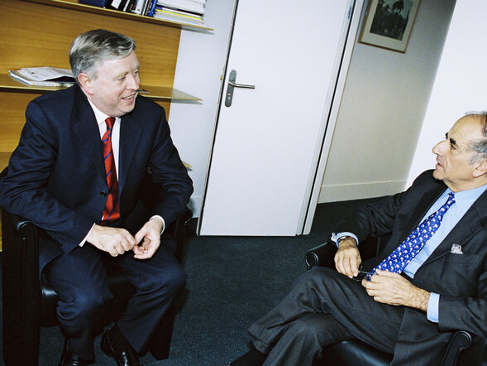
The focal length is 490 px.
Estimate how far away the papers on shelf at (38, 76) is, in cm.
246.5
